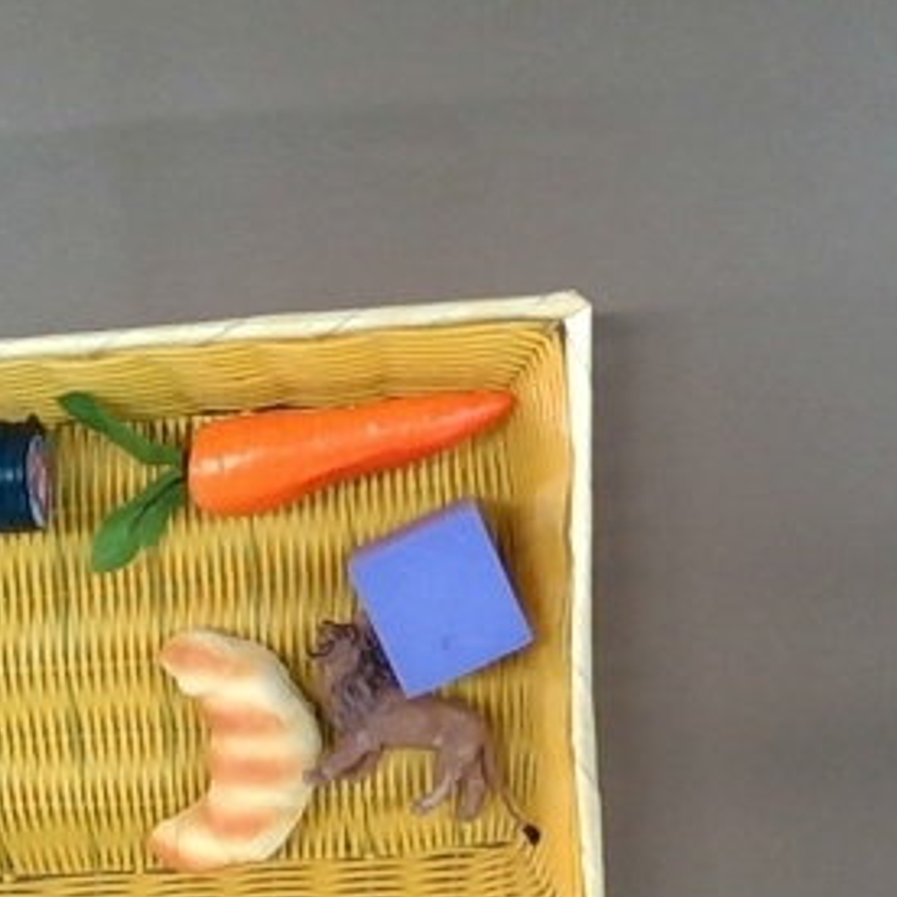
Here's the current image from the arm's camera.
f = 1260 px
Prompt: After turning the picture upside down, would the brown toy animal at [375, 719] end up nearer the top edge than the carrot at [251, 463]?
Response: Yes.

Prompt: Which way should the wrist camera pan, right or left, to bring the carrot at [251, 463] to the middle of the image?
Response: Left.

Prompt: The carrot at [251, 463] would vanish from the frame earliest under a pan in which direction, left or right?
Response: Right.

Prompt: Suppose a haze effect is added that grows stronger toward the top of the picture; which of the brown toy animal at [375, 719] or the carrot at [251, 463] looks hazier?
Response: The carrot.

